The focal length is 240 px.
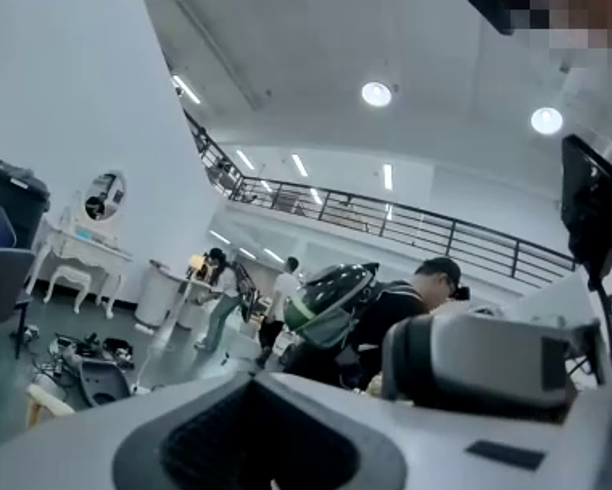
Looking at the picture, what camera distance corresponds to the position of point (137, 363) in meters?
1.607

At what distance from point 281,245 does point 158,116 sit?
162.59 inches

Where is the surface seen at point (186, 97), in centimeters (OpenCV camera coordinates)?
(-340.8, -455.1, 613.3)

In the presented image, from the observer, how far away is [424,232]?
179.37 inches

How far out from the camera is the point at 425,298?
3.565 feet

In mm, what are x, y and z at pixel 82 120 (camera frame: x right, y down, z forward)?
(-2099, -1289, 1612)

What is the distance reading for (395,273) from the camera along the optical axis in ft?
14.726

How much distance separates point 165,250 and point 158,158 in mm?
1258

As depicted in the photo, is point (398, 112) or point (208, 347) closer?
point (208, 347)

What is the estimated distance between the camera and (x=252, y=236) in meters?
6.337

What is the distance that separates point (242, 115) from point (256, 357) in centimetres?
649.0

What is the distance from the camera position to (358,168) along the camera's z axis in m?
6.784

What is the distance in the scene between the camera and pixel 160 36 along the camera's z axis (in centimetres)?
442.8

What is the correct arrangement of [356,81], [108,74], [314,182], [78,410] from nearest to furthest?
[78,410], [108,74], [356,81], [314,182]

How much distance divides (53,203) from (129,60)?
1.751 metres

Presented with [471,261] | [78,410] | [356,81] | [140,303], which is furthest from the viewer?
[356,81]

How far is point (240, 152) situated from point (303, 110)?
2398 millimetres

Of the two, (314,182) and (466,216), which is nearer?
(466,216)

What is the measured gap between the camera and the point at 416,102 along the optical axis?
15.236 ft

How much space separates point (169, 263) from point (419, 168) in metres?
5.718

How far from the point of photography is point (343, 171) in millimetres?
7136

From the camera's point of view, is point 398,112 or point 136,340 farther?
point 398,112

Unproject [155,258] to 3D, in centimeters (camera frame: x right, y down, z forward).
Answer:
(-200.6, 17.7, 285.6)
